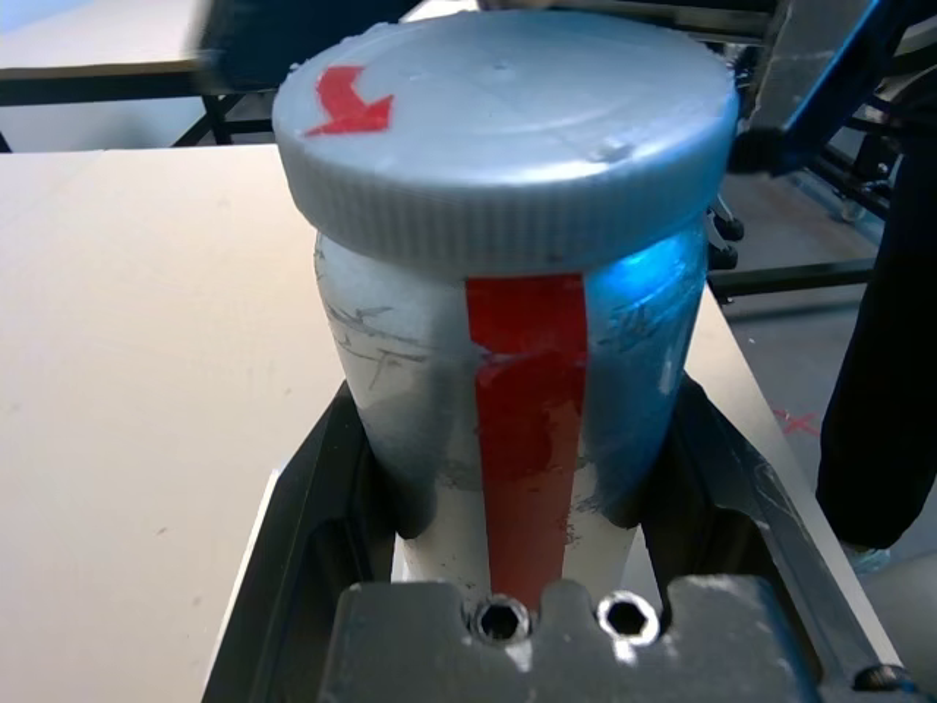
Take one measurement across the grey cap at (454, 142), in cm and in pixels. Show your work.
Actual size ≈ 5.5 cm
Endpoints: (278, 142), (729, 142)
Apparent size = 729 - 278 = 451 px
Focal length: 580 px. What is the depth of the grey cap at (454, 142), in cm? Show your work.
Depth = focal length * actual size / apparent size = 580 * 5.5 / 451 = 7.1 cm
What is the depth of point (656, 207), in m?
0.07
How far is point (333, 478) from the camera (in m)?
0.10
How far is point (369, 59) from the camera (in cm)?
8.6
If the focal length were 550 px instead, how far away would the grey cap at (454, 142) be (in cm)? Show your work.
Depth = focal length * actual size / apparent size = 550 * 5.5 / 451 = 6.7 cm
